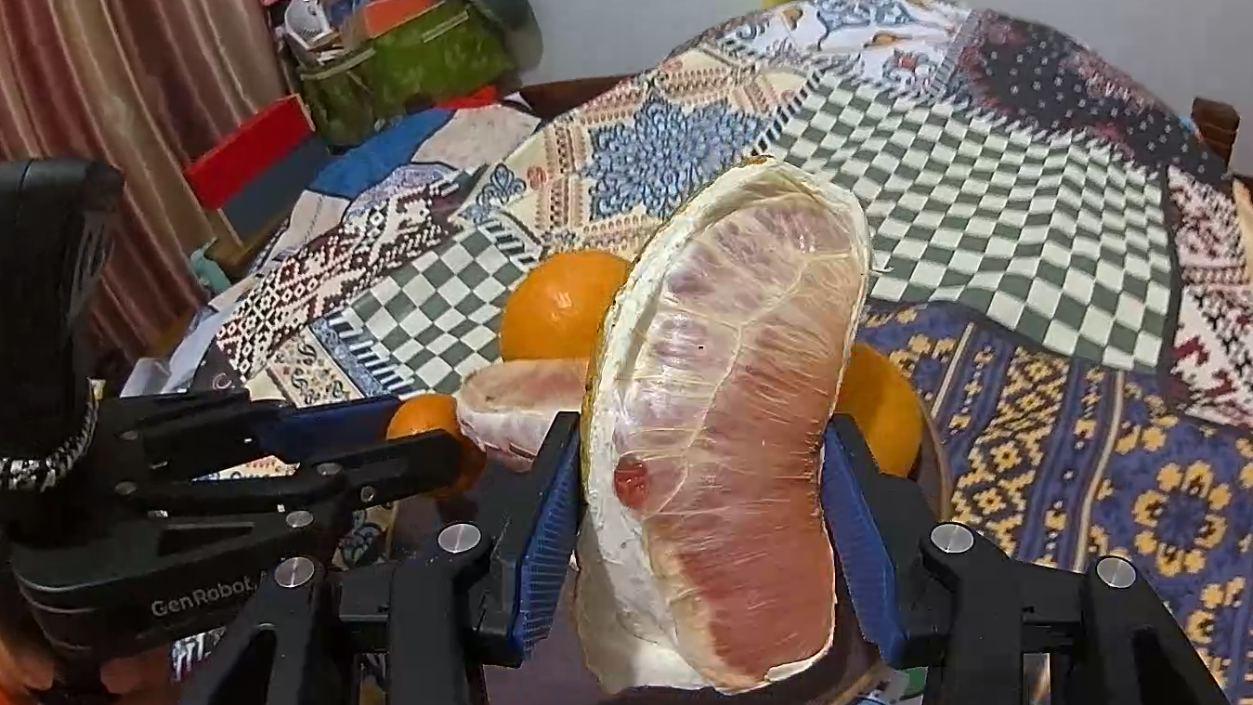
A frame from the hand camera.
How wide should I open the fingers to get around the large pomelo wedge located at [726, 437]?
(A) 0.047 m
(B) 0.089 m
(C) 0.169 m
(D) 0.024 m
A
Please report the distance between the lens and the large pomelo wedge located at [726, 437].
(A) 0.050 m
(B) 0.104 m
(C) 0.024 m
B
